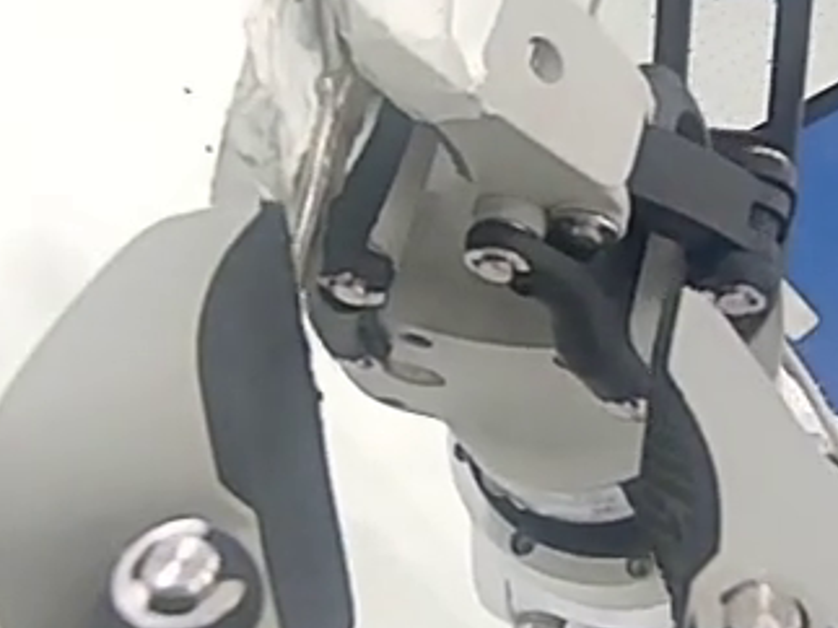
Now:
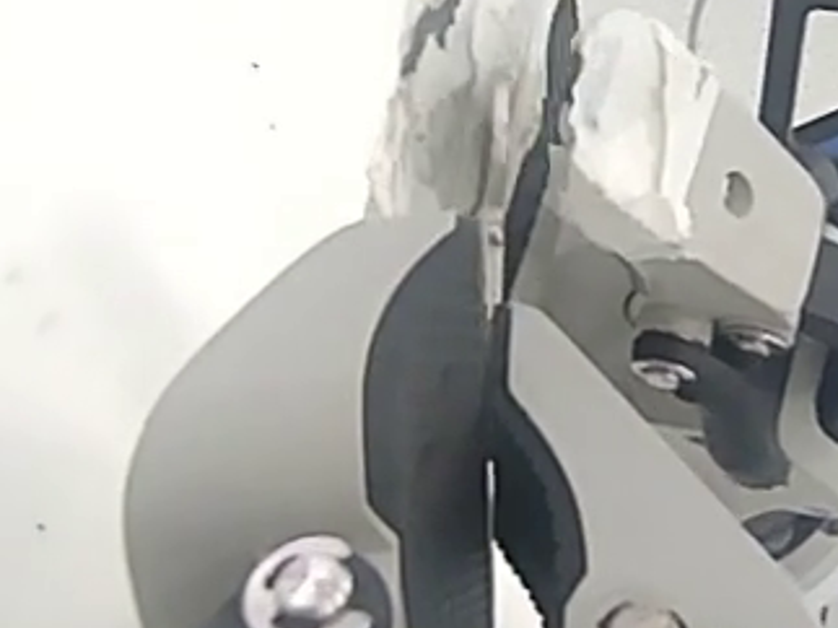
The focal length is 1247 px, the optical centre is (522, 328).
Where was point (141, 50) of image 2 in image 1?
[58, 89]
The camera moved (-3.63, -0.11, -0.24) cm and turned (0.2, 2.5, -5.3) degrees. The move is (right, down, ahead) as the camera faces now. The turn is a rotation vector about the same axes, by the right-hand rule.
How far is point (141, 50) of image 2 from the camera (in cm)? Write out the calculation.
Same point in image 1: (58, 89)
Lens distortion: small
Corrected for the turn = (58, 89) rotated by (-0.2, -2.5, 5.3) degrees = (20, 44)
Disparity in x = 20 - 141 = -121 px
Pixels from centre = 20 - 522 = -502 px
Depth = (focal length · move right - pixels from centre · move ahead) / disparity = (1247 · (-3.63) - (-502) · (-0.24)) / (-121) = (-4526.61 - 120.48) / (-121) = -4647.09 / (-121) = 38.4 cm
